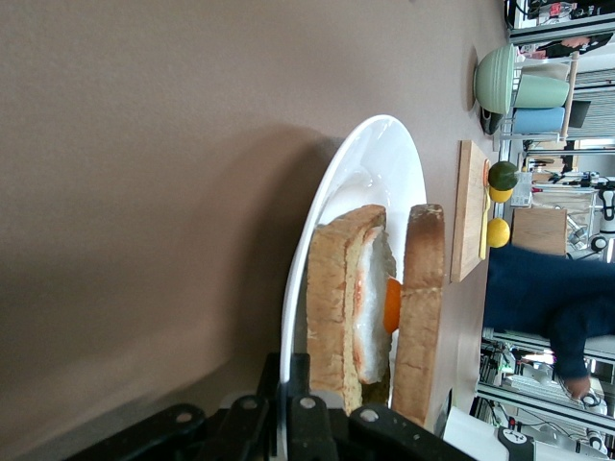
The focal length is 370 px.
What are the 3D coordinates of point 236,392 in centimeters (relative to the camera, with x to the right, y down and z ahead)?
(-3.3, 7.0, 16.4)

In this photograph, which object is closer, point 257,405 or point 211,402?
point 257,405

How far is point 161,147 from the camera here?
0.121 m

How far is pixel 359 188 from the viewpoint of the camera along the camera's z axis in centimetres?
23.2

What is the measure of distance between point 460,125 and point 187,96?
55.1 centimetres

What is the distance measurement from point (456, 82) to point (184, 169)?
511 mm

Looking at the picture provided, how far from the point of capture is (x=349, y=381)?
6.48 inches

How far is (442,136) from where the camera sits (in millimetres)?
479

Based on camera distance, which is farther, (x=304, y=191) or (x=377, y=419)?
(x=304, y=191)

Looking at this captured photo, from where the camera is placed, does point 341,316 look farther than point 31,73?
Yes

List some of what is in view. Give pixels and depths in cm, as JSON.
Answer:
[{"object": "plate", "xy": [374, 162], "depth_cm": 23.0}, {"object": "fried egg", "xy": [374, 307], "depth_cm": 19.0}]

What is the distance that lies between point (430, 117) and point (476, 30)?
0.334 m

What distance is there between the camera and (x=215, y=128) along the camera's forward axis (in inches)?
5.53

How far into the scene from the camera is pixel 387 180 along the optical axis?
0.249 metres

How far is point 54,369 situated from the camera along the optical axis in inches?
3.86

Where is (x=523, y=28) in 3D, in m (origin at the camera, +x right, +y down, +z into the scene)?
(0.641, -0.623, 1.112)

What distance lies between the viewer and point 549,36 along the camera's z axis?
1092 mm

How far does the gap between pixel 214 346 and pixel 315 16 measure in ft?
0.561
